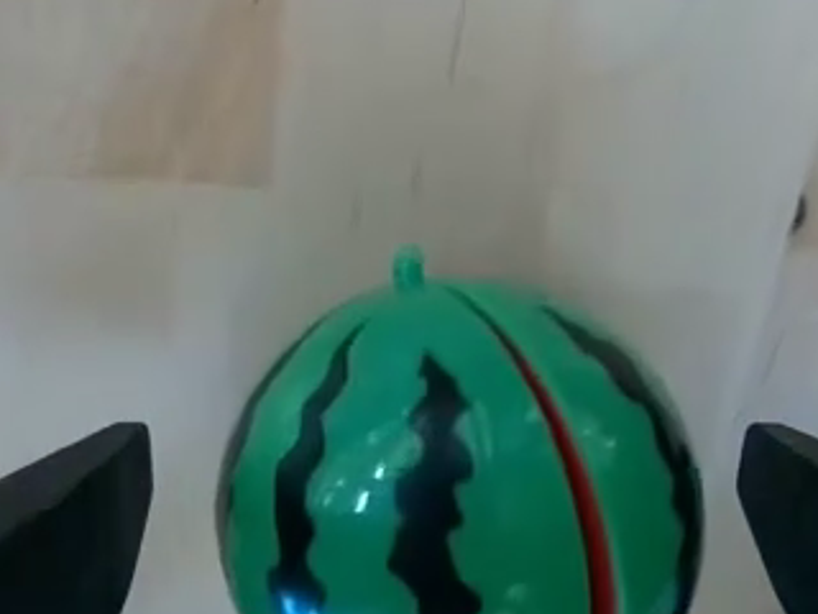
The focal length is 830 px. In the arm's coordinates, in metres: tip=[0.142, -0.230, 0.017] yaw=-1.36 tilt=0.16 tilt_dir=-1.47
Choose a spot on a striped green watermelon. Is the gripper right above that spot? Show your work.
Striped green watermelon: pixel (456, 523)
Spot straight below the gripper: (466, 466)
Offset right in the picture ≈ -0.005 m
Offset up in the picture ≈ 0.003 m
Picture right, in the arm's axes = (cos(yaw), sin(yaw)) = (cos(-1.36), sin(-1.36)) = (0.209, -0.978)
Picture up, in the arm's axes = (-sin(yaw), cos(yaw)) = (0.978, 0.209)
Move = offset right × picture right + offset up × picture up = -0.005 × (0.209, -0.978) + 0.003 × (0.978, 0.209) = (0.002, 0.006) m
Target = tip + move = (0.142, -0.230) + (0.002, 0.006) = (0.144, -0.224) m
Distance to move = √(0.002² + 0.006²) = 0.006 m
Lined up (within 0.02 m)? 0.006 < 0.02, so yes
